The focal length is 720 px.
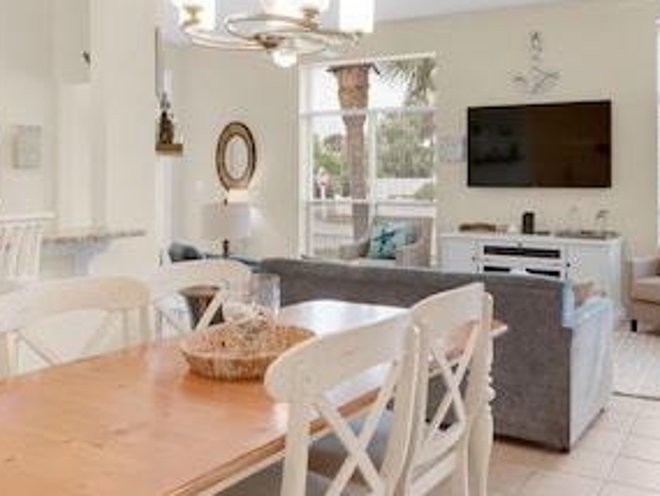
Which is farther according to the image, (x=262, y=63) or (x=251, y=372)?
(x=262, y=63)

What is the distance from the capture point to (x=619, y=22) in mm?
6033

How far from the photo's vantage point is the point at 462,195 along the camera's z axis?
7.09 metres

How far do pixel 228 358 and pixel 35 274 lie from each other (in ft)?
4.39

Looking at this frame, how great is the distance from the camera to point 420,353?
1.81 metres

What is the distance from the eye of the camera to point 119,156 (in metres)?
3.60

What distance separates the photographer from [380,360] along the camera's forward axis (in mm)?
1635

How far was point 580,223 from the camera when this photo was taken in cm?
646

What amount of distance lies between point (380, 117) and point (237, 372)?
19.7 feet

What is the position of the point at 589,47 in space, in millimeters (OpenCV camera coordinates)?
(2380, -1830, 6227)

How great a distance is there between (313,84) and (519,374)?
212 inches

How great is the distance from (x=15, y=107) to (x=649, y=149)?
5.11m

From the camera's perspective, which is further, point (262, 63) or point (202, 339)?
point (262, 63)

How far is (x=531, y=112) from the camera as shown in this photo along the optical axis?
6534 millimetres

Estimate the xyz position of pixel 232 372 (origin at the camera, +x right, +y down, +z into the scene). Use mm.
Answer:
(-250, 320, 2002)

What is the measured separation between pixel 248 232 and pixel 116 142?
476 centimetres

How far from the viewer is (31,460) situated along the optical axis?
5.00 ft

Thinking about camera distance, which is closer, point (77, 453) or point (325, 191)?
point (77, 453)

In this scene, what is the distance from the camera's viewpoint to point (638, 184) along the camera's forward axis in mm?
6129

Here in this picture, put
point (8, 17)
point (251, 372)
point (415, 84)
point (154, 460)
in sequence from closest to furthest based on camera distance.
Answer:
point (154, 460) → point (251, 372) → point (8, 17) → point (415, 84)

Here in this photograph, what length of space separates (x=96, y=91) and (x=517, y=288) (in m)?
2.23

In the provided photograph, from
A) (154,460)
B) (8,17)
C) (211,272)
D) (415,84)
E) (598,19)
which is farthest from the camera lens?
(415,84)

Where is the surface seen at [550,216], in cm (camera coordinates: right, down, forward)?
(208, -30, 663)
